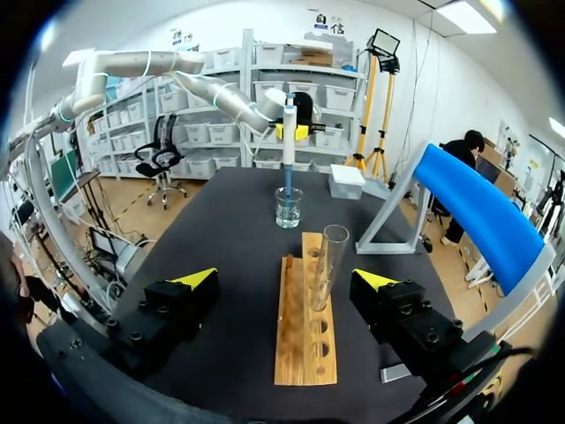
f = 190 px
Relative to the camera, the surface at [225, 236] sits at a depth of 0.419 metres.
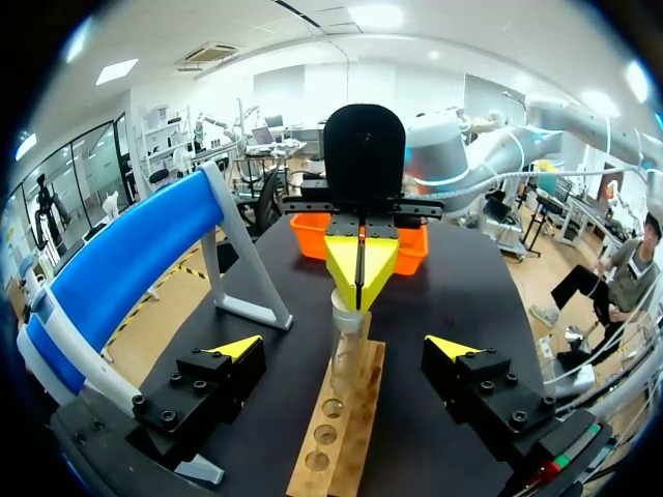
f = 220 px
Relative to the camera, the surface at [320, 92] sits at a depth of 4.167 metres.
